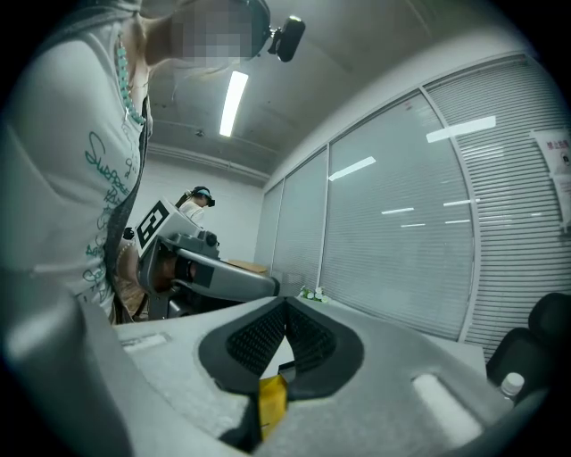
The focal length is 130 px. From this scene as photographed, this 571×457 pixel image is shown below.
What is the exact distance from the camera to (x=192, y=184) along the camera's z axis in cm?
280.7

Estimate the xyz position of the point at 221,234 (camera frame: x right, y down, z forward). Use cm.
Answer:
(-153.0, 9.9, 300.9)

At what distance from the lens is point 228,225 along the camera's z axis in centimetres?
310.5

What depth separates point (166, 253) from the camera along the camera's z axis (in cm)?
10.7

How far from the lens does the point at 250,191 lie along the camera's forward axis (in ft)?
11.301

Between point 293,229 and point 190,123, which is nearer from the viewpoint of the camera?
point 293,229

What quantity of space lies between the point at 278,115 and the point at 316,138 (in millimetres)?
1371

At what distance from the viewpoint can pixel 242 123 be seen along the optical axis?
2.562 metres

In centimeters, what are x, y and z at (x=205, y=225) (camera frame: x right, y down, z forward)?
(-188.5, -11.1, 287.4)

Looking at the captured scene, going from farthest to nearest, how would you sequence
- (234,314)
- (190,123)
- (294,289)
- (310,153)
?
(190,123)
(310,153)
(294,289)
(234,314)

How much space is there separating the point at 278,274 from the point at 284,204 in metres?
1.155

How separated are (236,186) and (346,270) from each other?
10.655 ft

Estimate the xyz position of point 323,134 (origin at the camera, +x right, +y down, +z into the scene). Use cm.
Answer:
(51.7, -133.3, 160.5)

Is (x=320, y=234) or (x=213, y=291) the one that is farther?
(x=320, y=234)

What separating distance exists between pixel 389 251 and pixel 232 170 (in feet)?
10.882

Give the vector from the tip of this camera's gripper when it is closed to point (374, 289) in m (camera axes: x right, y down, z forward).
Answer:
(0.602, 0.350, 0.665)

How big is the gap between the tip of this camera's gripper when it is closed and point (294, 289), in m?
1.613

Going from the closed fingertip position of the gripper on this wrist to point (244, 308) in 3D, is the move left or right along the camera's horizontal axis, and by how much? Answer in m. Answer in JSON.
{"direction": "left", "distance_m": 0.021}

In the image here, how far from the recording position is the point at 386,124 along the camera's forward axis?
0.803 metres

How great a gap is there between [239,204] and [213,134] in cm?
190.0

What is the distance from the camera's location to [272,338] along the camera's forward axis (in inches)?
3.26

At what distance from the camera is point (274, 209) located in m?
2.669

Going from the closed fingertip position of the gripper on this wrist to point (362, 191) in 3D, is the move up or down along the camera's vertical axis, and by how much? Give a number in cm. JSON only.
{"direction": "up", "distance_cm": 37.2}

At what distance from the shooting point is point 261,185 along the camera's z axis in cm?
359.8

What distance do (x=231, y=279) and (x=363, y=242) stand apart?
1033mm

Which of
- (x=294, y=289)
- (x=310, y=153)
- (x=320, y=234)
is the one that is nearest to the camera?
(x=320, y=234)

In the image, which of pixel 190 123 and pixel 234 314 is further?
pixel 190 123
